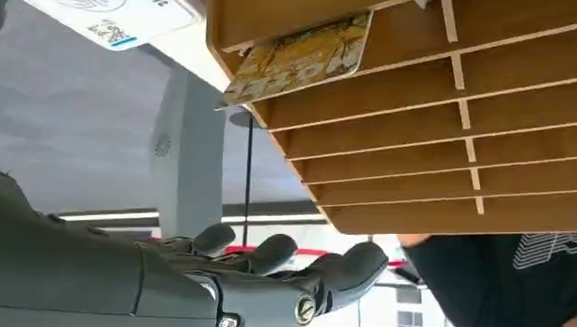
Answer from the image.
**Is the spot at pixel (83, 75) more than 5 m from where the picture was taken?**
No

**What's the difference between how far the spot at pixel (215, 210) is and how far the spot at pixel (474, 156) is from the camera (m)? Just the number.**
1.19

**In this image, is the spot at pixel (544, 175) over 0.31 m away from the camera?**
No

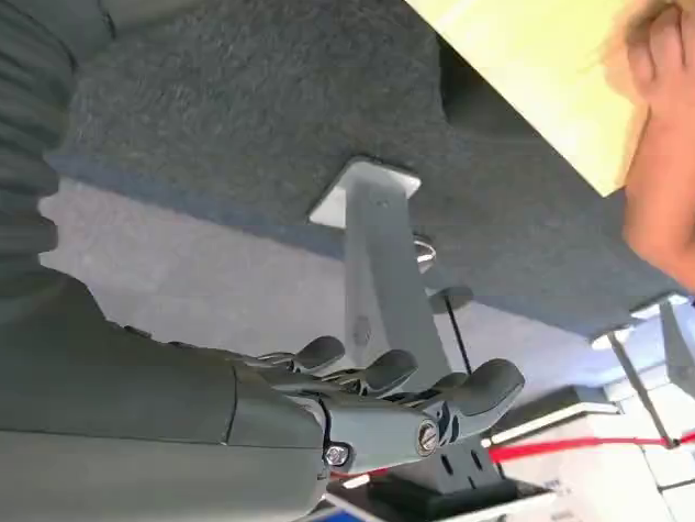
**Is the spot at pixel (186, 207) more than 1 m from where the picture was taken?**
Yes

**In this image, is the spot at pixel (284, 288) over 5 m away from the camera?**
No

